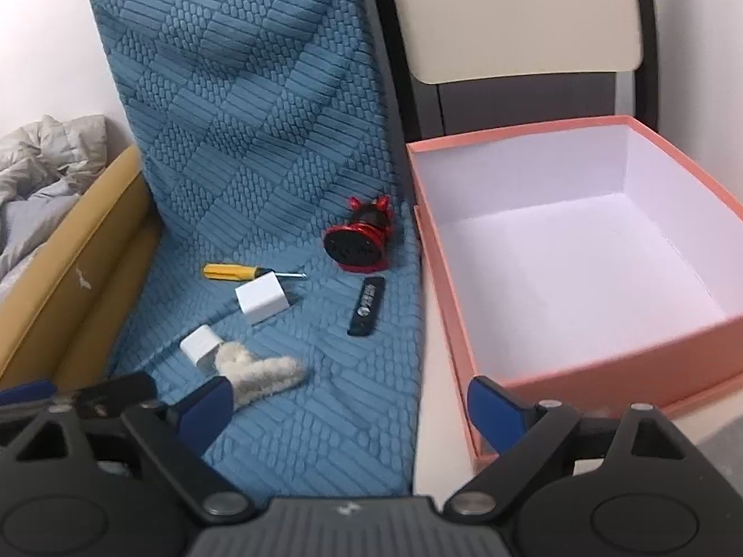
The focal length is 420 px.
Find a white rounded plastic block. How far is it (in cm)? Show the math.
Position in the image: (260, 297)
Endpoints: (241, 308), (282, 288)
Apparent span = sqrt((282 - 241)**2 + (308 - 288)**2) = 46 px
Actual span ~ 5.2 cm
Depth = focal length * actual span / apparent span = 420 * 5.2 / 46 = 47.5 cm
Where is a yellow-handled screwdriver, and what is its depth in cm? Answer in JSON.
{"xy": [222, 271], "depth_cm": 53.0}
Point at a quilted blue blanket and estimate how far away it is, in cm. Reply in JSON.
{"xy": [237, 38], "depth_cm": 38.0}
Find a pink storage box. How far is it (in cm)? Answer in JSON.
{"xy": [601, 277], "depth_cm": 38.8}
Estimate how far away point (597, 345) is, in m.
0.33
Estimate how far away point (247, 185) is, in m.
0.49
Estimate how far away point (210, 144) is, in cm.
46.6
